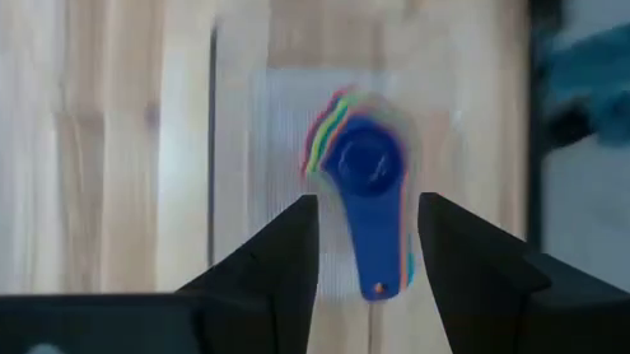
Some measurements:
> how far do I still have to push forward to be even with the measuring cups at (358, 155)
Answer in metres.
0.173
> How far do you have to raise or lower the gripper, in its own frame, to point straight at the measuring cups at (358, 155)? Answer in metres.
down 0.054
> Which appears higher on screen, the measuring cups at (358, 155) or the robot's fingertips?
The measuring cups at (358, 155).
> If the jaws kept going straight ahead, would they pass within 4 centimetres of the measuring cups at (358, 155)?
No.
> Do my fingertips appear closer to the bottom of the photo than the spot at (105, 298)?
No.
